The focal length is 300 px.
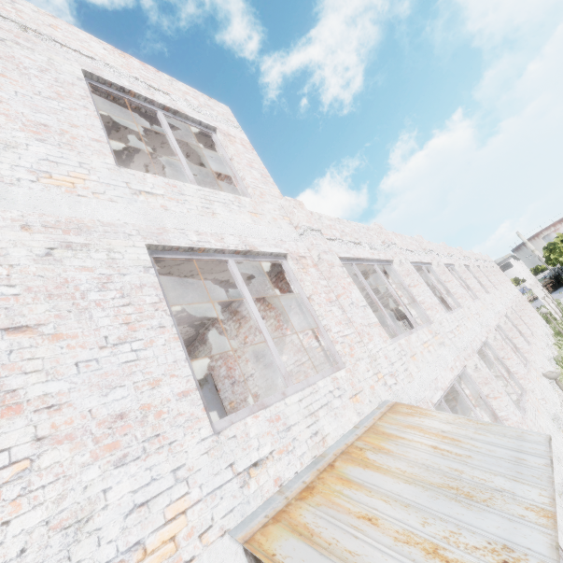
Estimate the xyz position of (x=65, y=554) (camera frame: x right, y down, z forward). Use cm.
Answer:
(-126, 160, 175)

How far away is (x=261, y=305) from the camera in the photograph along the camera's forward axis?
6467 millimetres

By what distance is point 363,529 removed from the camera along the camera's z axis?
2.27m

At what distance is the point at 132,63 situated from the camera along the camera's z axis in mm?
5871

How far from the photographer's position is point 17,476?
1804 millimetres

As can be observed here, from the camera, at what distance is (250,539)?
225cm

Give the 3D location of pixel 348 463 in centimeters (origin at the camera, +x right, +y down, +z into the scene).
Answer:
(70, 190, 311)

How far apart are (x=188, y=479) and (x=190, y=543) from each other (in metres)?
0.40

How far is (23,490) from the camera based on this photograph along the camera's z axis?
1788 millimetres

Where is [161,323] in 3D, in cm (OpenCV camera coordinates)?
(-121, 42, 300)

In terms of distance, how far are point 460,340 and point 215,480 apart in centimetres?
800

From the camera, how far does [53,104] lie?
385cm

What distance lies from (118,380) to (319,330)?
10.3 ft

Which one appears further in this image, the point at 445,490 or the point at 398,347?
the point at 398,347

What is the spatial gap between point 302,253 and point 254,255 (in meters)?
1.22

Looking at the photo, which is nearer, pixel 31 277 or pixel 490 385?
pixel 31 277

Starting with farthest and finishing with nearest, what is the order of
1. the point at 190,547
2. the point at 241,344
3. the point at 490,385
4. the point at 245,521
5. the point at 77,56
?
the point at 490,385, the point at 241,344, the point at 77,56, the point at 245,521, the point at 190,547

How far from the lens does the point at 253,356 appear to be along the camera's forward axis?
21.9ft

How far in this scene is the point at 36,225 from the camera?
2782 mm

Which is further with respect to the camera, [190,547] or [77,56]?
[77,56]

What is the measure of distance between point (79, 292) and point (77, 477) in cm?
146

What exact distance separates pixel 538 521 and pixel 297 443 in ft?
6.62

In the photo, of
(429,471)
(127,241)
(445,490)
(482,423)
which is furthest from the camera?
(482,423)
